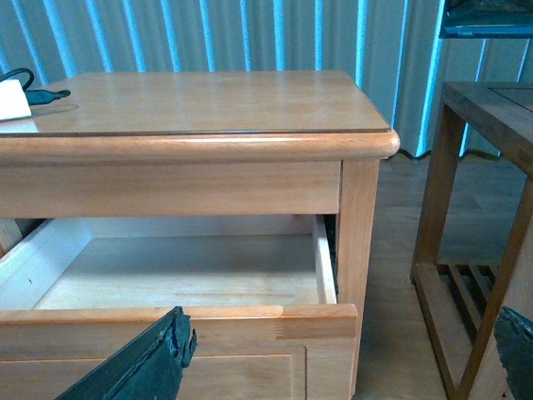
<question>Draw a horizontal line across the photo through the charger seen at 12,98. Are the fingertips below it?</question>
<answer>Yes.</answer>
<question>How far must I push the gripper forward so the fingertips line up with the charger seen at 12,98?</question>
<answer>I'd say 316mm.</answer>
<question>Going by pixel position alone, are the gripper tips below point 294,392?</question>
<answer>No.</answer>
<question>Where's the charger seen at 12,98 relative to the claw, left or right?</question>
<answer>My answer: left.</answer>
